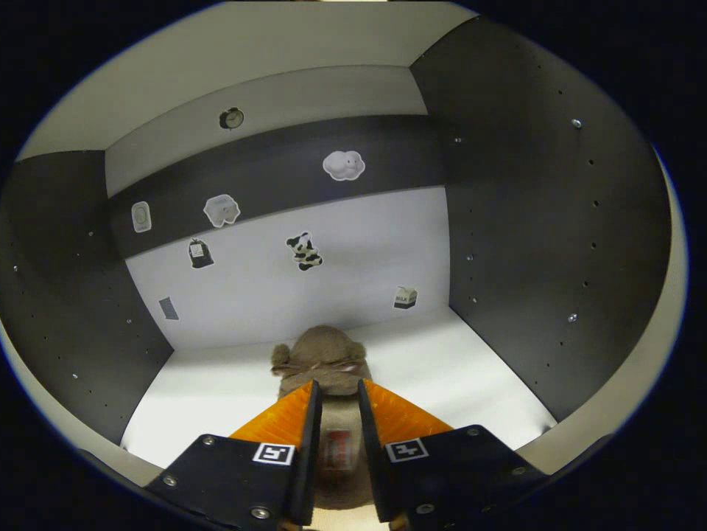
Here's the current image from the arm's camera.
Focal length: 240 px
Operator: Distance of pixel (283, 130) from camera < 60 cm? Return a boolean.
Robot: True
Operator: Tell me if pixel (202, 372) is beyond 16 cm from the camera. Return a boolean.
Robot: True
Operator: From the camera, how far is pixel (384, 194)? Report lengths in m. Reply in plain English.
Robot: In camera coordinates, pixel (384, 194) has a depth of 0.298 m.
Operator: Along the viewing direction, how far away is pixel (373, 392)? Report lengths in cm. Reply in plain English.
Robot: From the lens, pixel (373, 392) is about 12.3 cm away.
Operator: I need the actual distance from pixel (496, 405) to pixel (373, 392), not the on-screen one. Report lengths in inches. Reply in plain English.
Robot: Going straight from pixel (496, 405) to pixel (373, 392) covers 6.6 in.
